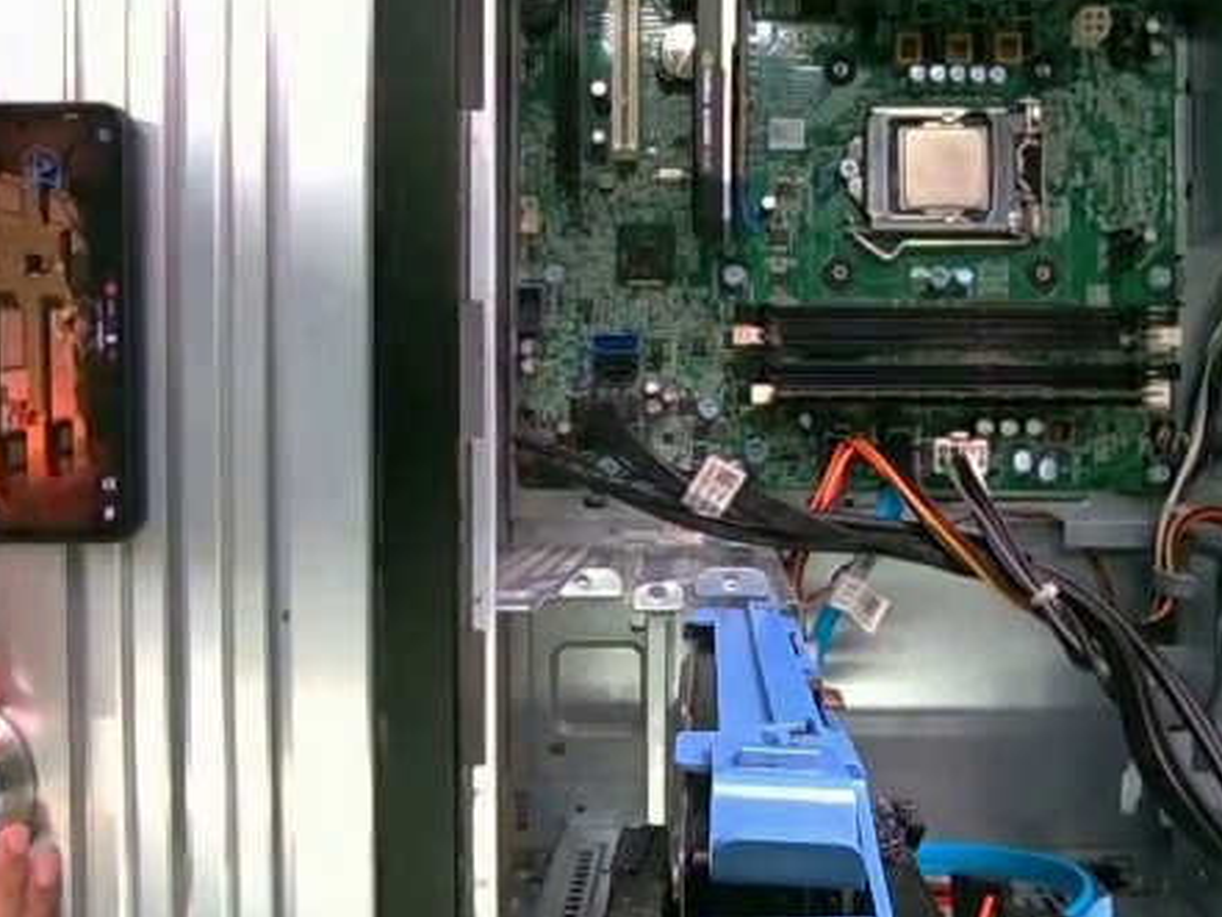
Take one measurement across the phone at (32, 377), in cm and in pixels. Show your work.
Real span ~ 16.4 cm
Edges: (28, 107), (35, 542)
Span in pixels = sqrt((35 - 28)**2 + (542 - 107)**2) = 435 px
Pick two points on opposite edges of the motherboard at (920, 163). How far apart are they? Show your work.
Real span ~ 24.3 cm
Edges: (520, 156), (1176, 169)
Span in pixels = sqrt((1176 - 520)**2 + (169 - 156)**2) = 656 px
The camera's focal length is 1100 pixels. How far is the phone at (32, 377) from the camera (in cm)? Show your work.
Distance from the camera = focal length * real span / span in pixels = 1100 * 16.4 / 435 = 41.5 cm
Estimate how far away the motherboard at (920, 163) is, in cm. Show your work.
Distance from the camera = focal length * real span / span in pixels = 1100 * 24.3 / 656 = 40.7 cm
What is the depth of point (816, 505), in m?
0.362
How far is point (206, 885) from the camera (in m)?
0.429
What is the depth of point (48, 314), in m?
0.411
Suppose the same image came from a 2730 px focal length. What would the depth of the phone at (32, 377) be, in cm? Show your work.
Distance from the camera = focal length * real span / span in pixels = 2730 * 16.4 / 435 = 102.9 cm
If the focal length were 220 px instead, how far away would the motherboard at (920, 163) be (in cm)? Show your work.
Distance from the camera = focal length * real span / span in pixels = 220 * 24.3 / 656 = 8.1 cm
